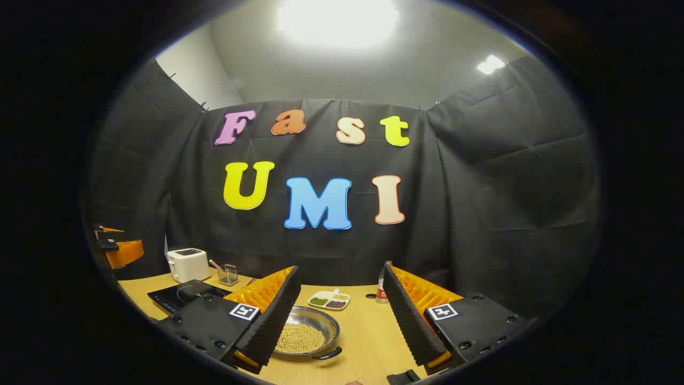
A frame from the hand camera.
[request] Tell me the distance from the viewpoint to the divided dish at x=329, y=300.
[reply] 594 mm.
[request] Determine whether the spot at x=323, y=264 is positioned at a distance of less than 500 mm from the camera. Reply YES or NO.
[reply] NO.
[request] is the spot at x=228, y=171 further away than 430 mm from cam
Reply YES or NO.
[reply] YES.
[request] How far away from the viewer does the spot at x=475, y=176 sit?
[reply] 682 mm.
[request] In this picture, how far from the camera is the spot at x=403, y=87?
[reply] 1760 mm.
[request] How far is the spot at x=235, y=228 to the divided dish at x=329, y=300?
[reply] 681 mm.
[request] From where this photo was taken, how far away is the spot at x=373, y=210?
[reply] 922 mm.
